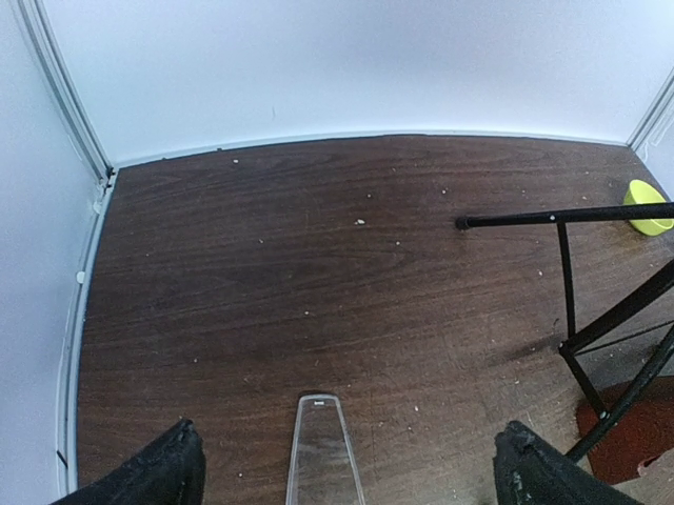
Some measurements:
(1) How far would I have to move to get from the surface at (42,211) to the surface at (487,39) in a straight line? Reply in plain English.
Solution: The surface at (42,211) and the surface at (487,39) are 678 mm apart.
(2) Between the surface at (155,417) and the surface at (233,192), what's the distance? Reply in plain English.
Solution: The straight-line distance between the surface at (155,417) and the surface at (233,192) is 306 mm.
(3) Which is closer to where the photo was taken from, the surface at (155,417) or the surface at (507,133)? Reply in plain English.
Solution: For the surface at (155,417) versus the surface at (507,133), closer to the camera is the surface at (155,417).
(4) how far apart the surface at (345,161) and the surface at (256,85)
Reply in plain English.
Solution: The estimated distance from the surface at (256,85) to the surface at (345,161) is 176 mm.
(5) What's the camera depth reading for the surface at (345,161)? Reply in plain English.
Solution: The surface at (345,161) lies at roughly 514 mm from the camera.
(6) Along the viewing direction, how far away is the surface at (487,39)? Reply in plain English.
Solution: Judging by eye, the surface at (487,39) is 445 mm from the camera.
